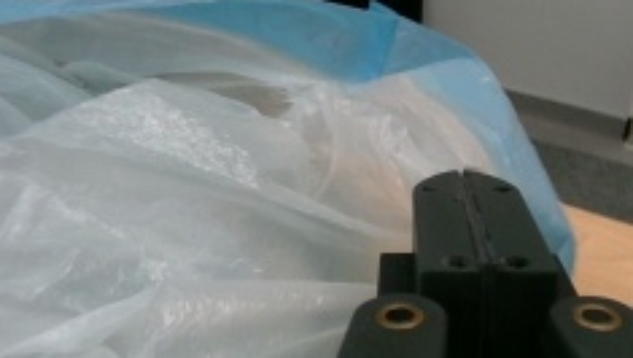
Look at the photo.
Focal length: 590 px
Operator: Report the depth value at pixel (618,106).
A: 49 centimetres
B: 163 centimetres
C: 27 centimetres
D: 89 centimetres
Robot: B
Operator: Is it pixel (540,353) or pixel (569,168) that's closer to the camera?
A: pixel (540,353)
B: pixel (569,168)
Robot: A
Operator: Work out which of pixel (505,71) and pixel (585,200) is closer to the camera.
A: pixel (585,200)
B: pixel (505,71)
Robot: A
Operator: Find the depth of pixel (569,47).
A: 82 centimetres
B: 163 centimetres
C: 42 centimetres
D: 21 centimetres
Robot: B
